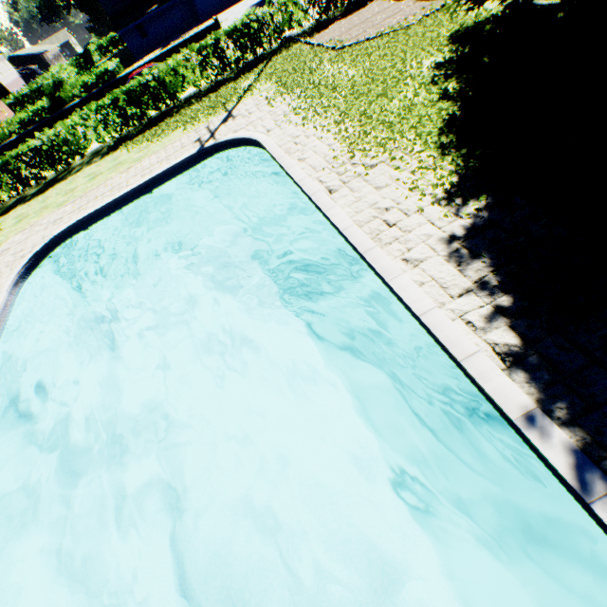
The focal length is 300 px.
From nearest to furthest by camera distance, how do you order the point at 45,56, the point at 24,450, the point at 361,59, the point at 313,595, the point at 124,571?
the point at 313,595
the point at 124,571
the point at 24,450
the point at 361,59
the point at 45,56

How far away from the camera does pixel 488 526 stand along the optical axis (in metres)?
4.59

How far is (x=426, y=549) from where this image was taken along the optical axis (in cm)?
469

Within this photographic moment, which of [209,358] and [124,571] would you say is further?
[209,358]

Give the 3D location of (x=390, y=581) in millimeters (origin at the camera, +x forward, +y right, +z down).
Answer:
(4609, 1318, 4228)

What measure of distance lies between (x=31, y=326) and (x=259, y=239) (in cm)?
830

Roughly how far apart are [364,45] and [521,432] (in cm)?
1448

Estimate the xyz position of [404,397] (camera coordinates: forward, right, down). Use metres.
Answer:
(6.20, 2.06, 1.93)

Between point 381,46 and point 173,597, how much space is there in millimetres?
16878

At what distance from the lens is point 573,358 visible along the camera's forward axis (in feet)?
11.5

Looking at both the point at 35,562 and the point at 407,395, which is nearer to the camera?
the point at 407,395

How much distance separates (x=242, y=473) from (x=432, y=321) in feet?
16.6

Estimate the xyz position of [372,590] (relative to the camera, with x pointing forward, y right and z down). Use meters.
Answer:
(4.62, 1.05, 4.37)

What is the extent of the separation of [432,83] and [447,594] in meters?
11.0

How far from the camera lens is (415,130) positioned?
24.1 ft

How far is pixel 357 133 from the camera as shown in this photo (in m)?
8.23

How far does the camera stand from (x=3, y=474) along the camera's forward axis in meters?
7.36

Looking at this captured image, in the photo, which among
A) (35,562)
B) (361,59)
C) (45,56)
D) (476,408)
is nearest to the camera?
(476,408)

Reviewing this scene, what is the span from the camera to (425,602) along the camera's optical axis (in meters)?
4.35

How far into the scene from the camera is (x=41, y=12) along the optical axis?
66.3 m

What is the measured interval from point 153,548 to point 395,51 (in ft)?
51.7

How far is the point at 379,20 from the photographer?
13414 millimetres

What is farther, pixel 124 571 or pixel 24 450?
pixel 24 450
